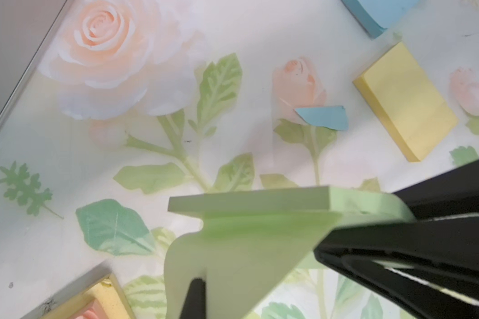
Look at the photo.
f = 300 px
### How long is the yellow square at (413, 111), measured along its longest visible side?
approx. 79 millimetres

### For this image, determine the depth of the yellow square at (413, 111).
approx. 244 millimetres

